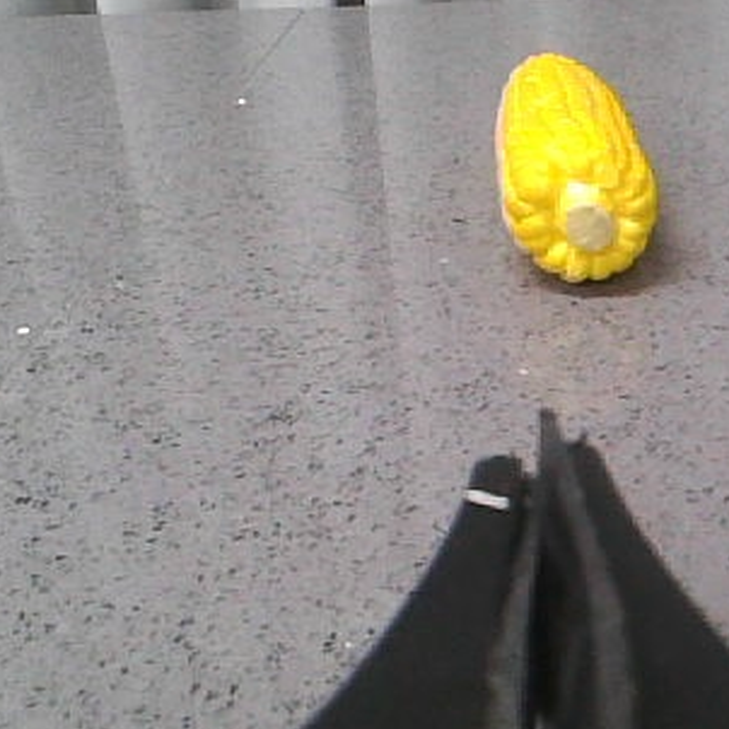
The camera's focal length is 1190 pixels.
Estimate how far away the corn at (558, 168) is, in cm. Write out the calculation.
Physical size ~ 4.8 cm
Edge pixels: (498, 176), (649, 158)
Size in the image = sqrt((649 - 498)**2 + (176 - 158)**2) = 152 px
Depth = focal length * physical size / size in the image = 1190 * 4.8 / 152 = 37.6 cm
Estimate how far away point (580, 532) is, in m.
0.095
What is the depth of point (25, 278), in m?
0.401
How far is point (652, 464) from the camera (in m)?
0.287
